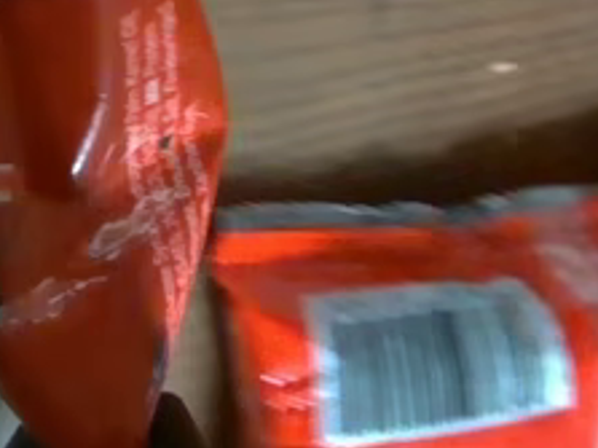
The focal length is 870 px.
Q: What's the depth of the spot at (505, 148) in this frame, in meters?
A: The depth is 0.180m.
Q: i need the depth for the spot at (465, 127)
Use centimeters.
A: I'd say 16.8cm.
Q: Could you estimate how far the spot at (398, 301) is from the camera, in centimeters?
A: It's roughly 13.9cm from the lens.
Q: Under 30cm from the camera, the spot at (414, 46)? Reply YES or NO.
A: YES
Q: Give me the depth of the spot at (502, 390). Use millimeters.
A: Approximately 144mm.
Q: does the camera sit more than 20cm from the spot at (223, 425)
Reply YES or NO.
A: NO
